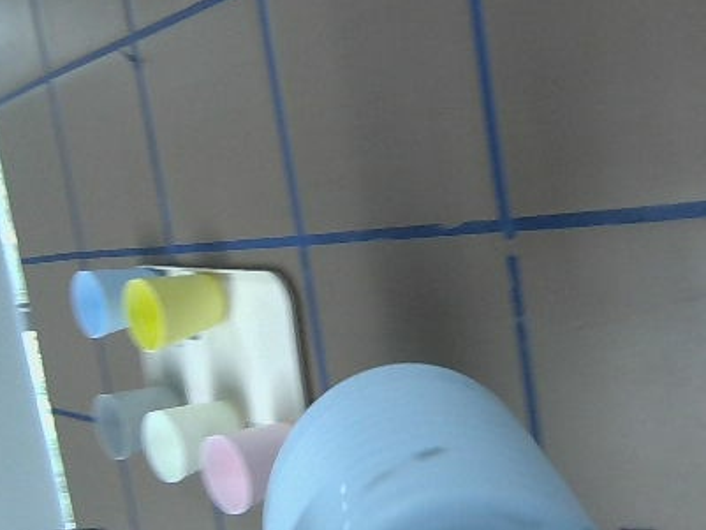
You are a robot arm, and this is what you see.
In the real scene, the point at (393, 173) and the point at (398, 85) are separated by 74 mm, point to point.
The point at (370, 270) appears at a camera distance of 751 mm.
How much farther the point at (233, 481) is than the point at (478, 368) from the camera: 105 mm.
